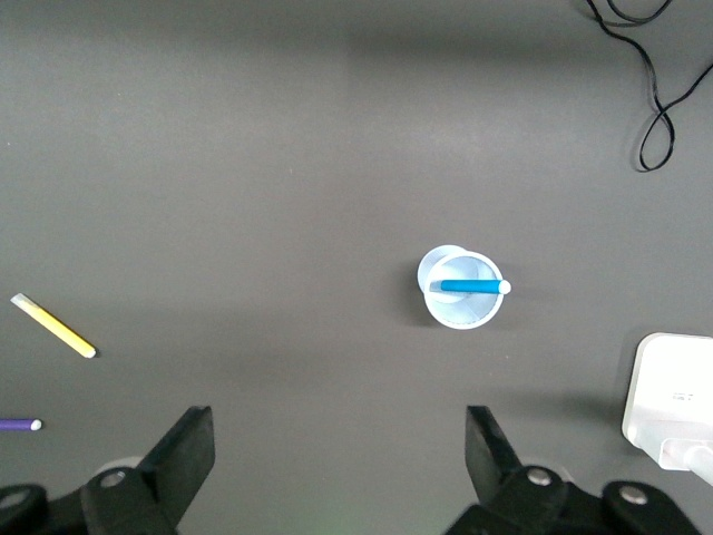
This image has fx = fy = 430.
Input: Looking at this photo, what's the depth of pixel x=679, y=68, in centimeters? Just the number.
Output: 53.1
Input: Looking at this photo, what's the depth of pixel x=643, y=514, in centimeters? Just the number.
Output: 8.9
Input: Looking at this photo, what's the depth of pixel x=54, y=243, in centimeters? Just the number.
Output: 58.5
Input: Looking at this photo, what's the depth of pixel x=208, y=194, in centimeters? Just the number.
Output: 56.9
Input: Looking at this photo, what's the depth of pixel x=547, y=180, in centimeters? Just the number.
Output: 55.7
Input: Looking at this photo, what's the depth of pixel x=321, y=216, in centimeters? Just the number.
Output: 57.1
